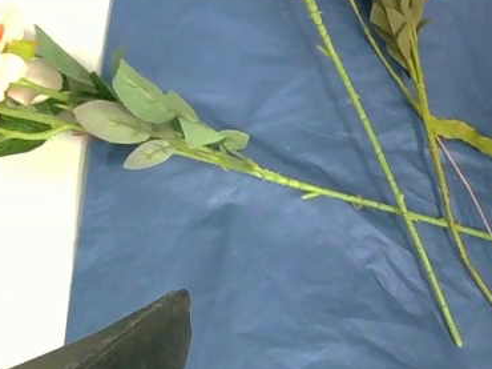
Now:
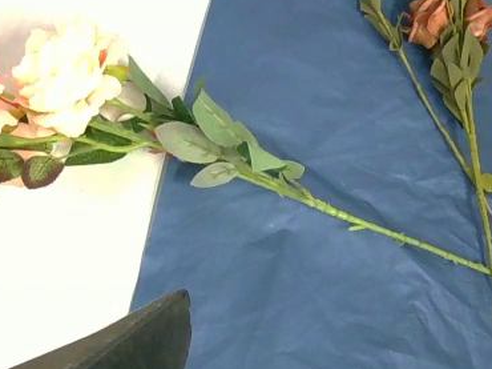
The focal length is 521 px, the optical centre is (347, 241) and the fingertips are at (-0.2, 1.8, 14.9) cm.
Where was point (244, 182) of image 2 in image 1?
[182, 158]
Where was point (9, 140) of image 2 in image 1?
out of view
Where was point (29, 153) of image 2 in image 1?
out of view
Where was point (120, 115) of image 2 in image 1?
[33, 96]
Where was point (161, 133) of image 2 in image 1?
[82, 115]
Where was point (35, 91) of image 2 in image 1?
out of view
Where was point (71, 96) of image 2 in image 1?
out of view
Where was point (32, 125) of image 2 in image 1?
out of view
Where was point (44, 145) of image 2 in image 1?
out of view
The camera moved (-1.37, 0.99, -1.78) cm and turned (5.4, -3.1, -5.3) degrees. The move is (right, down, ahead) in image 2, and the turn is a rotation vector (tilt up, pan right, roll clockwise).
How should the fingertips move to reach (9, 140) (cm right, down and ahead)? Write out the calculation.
Same point in image 1: out of view, so can't triangulate
Estimated depth ≈ 27.9 cm
Right of the camera ≈ -18.3 cm
Down from the camera ≈ -5.4 cm
From the fingertips = (right, down, depth) − fingertips = (-18.3, -5.4, 27.9) − (-0.2, 1.8, 14.9) = (-18.1, -7.2, 13.0) cm
Between the fingers? no
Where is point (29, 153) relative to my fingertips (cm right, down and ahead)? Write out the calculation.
Same point in image 1: out of view, so can't triangulate
Estimated depth ≈ 28.0 cm
Right of the camera ≈ -17.3 cm
Down from the camera ≈ -4.7 cm
From the fingertips = (right, down, depth) − fingertips = (-17.3, -4.7, 28.0) − (-0.2, 1.8, 14.9) = (-17.1, -6.5, 13.1) cm
Between the fingers? no
